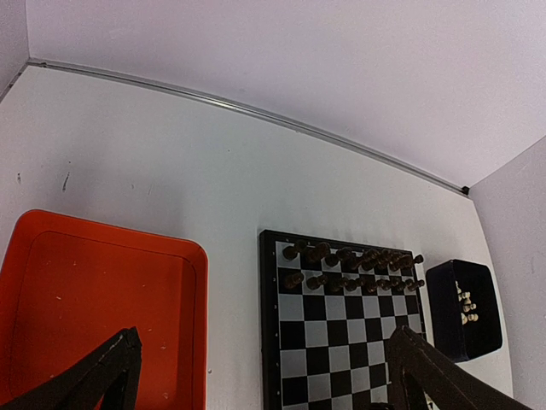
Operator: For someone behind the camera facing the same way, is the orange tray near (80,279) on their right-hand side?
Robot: no
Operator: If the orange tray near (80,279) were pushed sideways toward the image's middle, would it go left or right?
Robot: right
